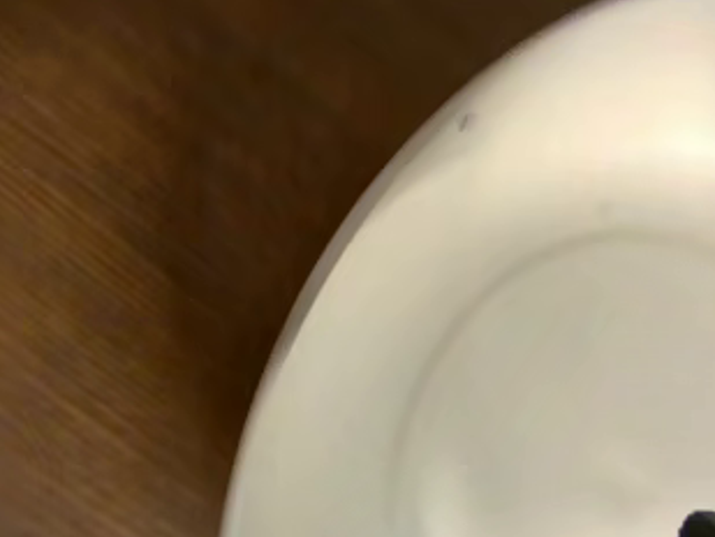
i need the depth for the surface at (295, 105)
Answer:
Measured from the camera, the surface at (295, 105) is 157 mm away.
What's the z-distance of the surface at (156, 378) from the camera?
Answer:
The camera is separated from the surface at (156, 378) by 150 mm.
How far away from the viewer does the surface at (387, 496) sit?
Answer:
The distance between the lens and the surface at (387, 496) is 161 mm.
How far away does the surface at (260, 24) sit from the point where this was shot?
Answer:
Along the camera's viewing axis, the surface at (260, 24) is 155 mm out.
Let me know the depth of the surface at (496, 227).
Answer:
From where the picture was taken, the surface at (496, 227) is about 165 mm away.
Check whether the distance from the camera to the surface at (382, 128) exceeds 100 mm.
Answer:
Yes.
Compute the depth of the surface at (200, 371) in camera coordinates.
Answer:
The camera is separated from the surface at (200, 371) by 152 mm.
